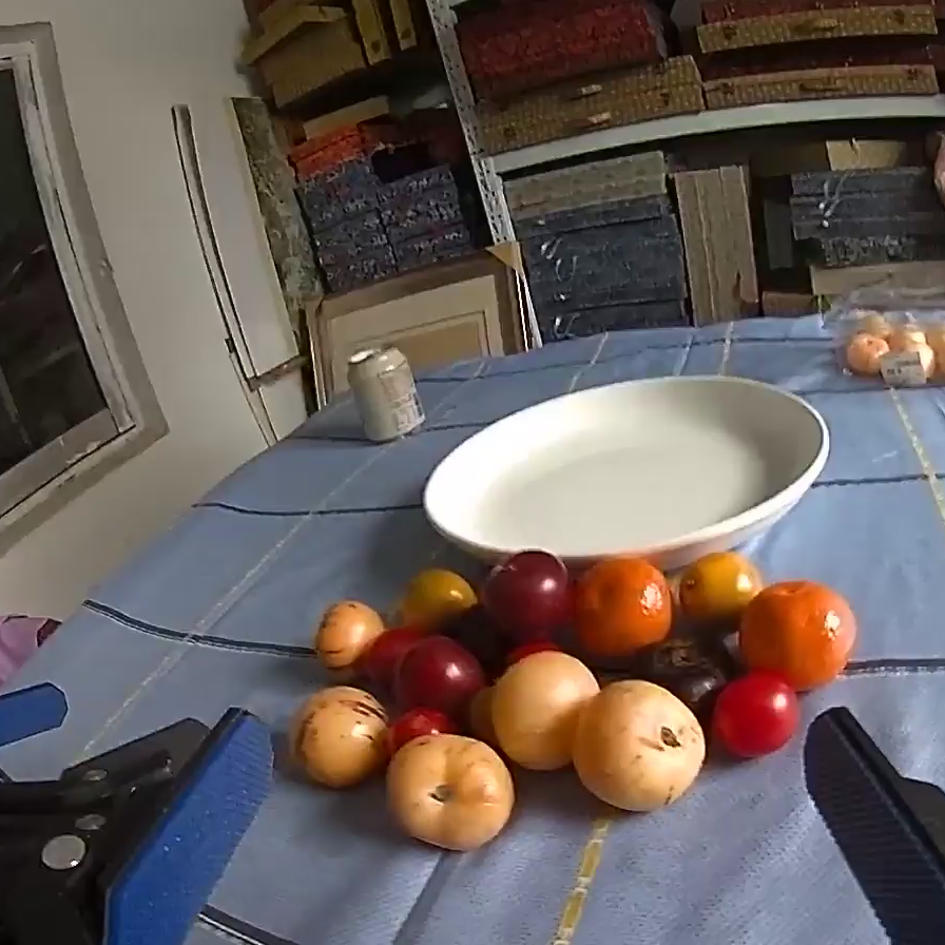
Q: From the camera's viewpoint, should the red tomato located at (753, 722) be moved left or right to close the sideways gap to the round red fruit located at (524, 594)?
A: left
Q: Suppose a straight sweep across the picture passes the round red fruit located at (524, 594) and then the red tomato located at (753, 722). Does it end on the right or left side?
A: right
